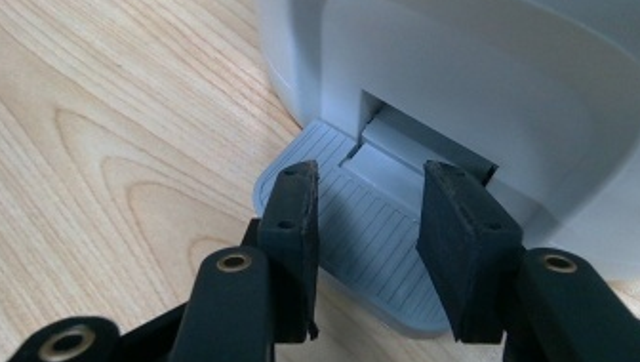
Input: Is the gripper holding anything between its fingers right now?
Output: No, nothing is gripped
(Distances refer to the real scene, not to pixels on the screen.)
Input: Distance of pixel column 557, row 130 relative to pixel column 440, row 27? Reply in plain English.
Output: The 3D distance between pixel column 440, row 27 and pixel column 557, row 130 comes to 3.0 centimetres.
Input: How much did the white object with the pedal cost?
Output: I can't tell its price from this photo.
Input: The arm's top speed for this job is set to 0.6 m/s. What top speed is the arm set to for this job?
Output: 0.6 m/s
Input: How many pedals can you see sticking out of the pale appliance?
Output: Just one
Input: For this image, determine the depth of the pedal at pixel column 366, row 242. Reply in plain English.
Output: By my estimate, the pedal at pixel column 366, row 242 is 10.2 centimetres from the camera.
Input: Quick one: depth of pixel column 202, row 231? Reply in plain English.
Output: The camera sees pixel column 202, row 231 at a depth of 12.5 centimetres.
